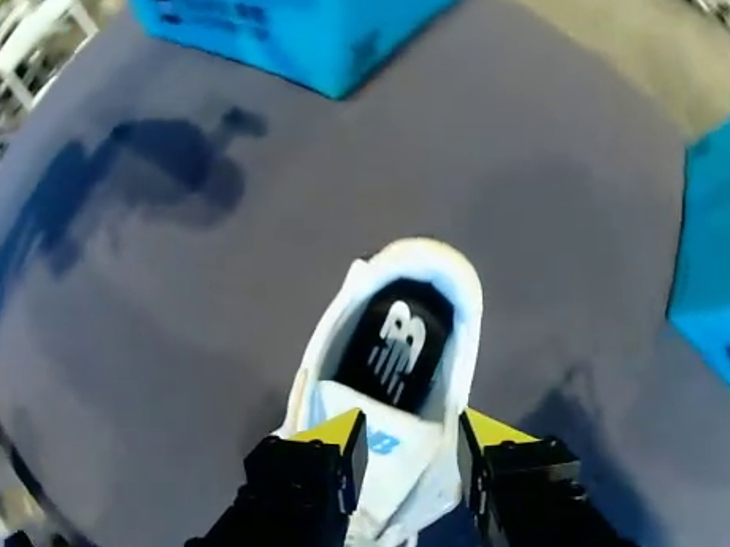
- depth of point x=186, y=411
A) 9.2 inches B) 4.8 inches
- A)
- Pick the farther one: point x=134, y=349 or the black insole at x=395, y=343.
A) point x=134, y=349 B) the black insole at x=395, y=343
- A)
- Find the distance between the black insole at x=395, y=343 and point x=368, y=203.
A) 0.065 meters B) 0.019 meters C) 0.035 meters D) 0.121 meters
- D)
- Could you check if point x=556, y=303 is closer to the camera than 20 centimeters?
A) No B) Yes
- A)
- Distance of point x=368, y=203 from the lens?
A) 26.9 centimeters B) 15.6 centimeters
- A)
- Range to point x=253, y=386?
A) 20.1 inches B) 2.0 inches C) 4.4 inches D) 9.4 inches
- D)
